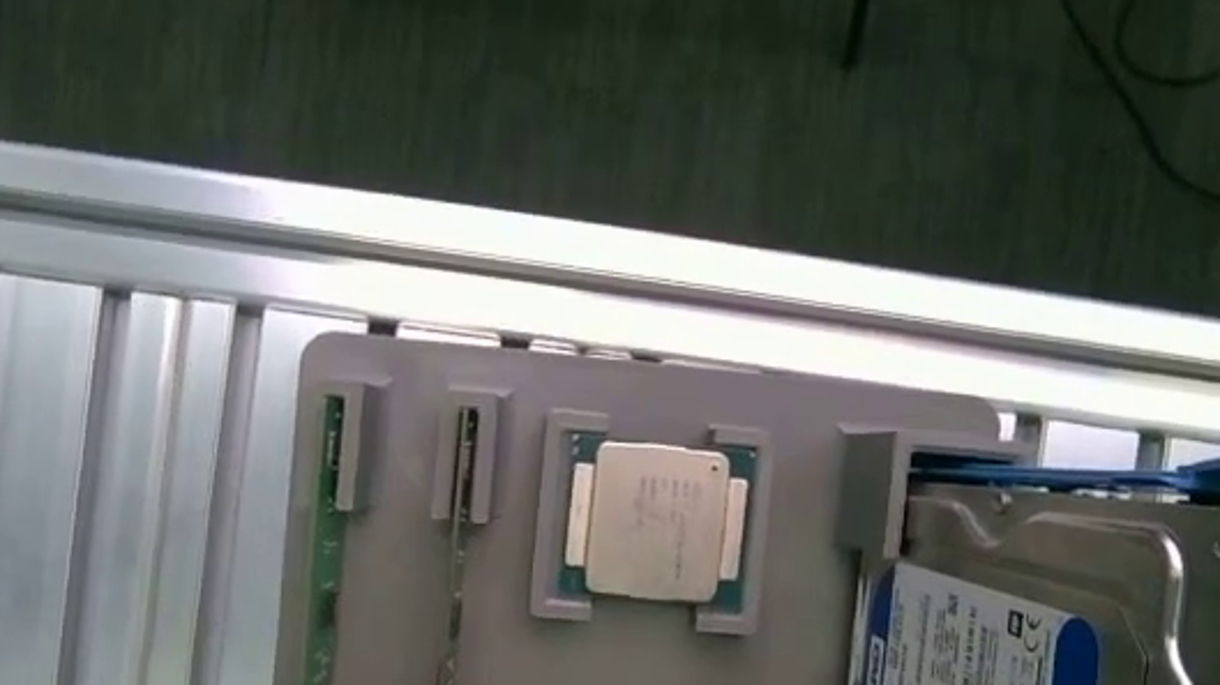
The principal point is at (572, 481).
Operator: Assuming the axes x right, y down, z forward, what is the location of the square silver processor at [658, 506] in millimeters relative to the camera?
Robot: (24, 7, 253)
